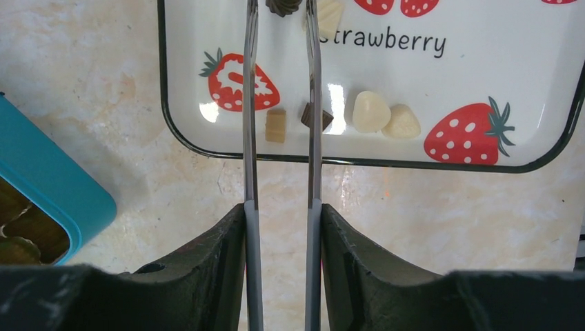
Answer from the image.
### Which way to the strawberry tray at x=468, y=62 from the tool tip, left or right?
To center on the strawberry tray at x=468, y=62, the arm must translate right.

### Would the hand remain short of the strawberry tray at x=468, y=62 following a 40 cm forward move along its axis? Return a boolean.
False

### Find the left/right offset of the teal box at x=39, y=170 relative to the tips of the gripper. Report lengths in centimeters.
Compared with the fingertips, the teal box at x=39, y=170 sits off to the side by 18.8 cm to the left.

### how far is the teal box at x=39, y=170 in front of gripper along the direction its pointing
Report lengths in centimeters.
The gripper's remaining advance to be level with the teal box at x=39, y=170 is 6.3 cm.

